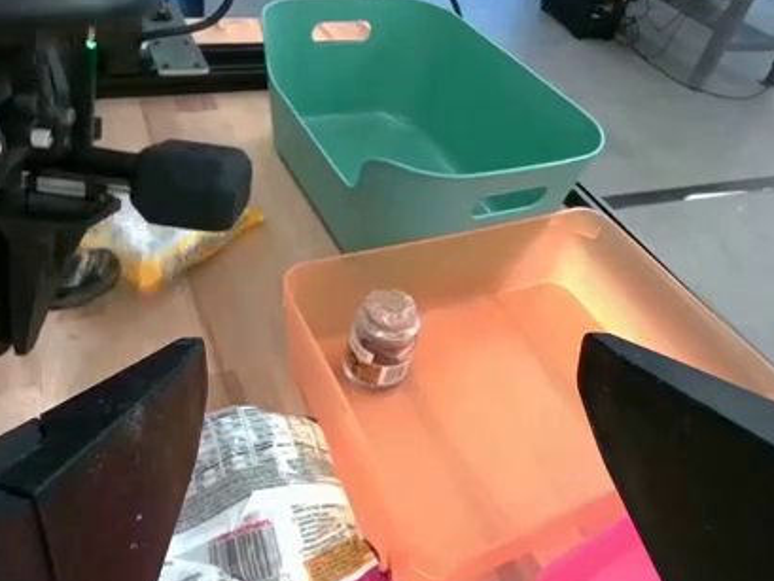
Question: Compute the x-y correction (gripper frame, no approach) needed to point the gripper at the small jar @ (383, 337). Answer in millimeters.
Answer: right: 8 mm / down: 109 mm

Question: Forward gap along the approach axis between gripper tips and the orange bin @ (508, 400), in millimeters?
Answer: 248 mm

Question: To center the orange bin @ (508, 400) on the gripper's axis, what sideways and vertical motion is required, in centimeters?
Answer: right: 9.1 cm / down: 16.7 cm

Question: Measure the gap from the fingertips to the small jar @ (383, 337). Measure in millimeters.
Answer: 248 mm

